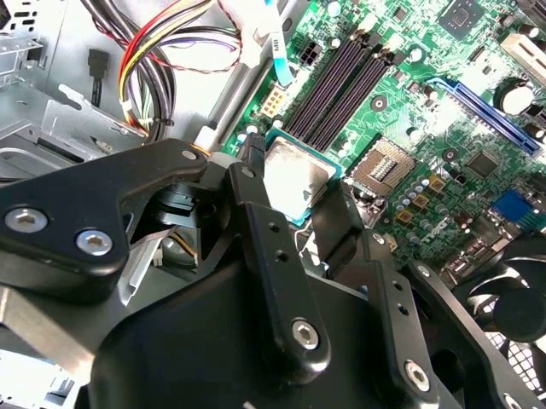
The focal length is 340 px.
Which is closest to the camera between the cpu @ (298, 176) and the green motherboard @ (426, 77)? The cpu
What's the z-distance of the spot at (36, 82) from the camera? 24.8 centimetres
Checking: how far is the spot at (290, 311) from my camera right now? 6.7 centimetres
Check whether the spot at (448, 313) lies at a greater depth than the spot at (485, 302). Reply YES or NO. NO
